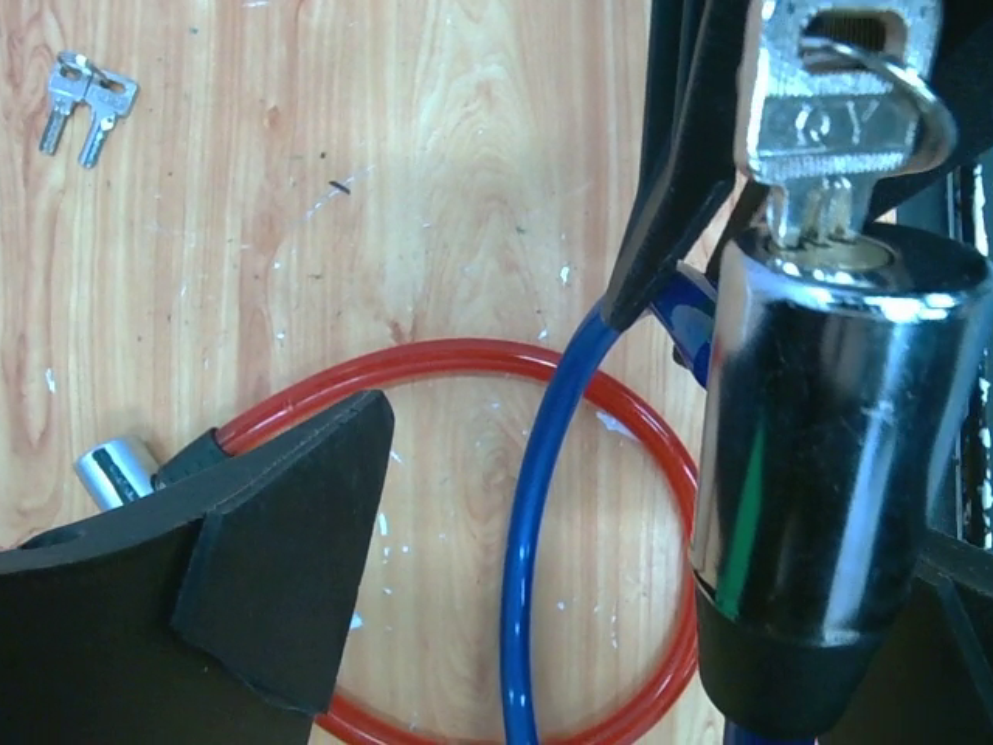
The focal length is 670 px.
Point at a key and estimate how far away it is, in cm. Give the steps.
Location: (110, 93)
Edges: (79, 159), (120, 76)
Span in the image = √((120 - 79)² + (159 - 76)²) = 93 px
Physical span ≈ 3.9 cm
Depth = focal length · physical span / span in the image = 670 · 3.9 / 93 = 28.1 cm
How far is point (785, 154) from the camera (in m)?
0.059
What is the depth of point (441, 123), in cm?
27.9
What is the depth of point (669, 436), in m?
0.264
